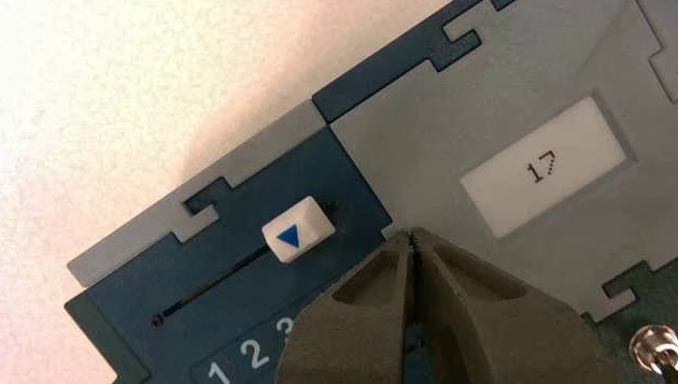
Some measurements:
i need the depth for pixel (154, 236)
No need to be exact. It's roughly 6 in from the lens.
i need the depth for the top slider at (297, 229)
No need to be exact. It's roughly 5 in from the lens.
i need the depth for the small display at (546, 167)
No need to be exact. It's roughly 6 in from the lens.
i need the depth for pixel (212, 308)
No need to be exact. It's roughly 6 in from the lens.
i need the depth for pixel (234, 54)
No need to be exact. It's roughly 9 in from the lens.
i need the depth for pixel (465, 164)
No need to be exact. It's roughly 6 in from the lens.
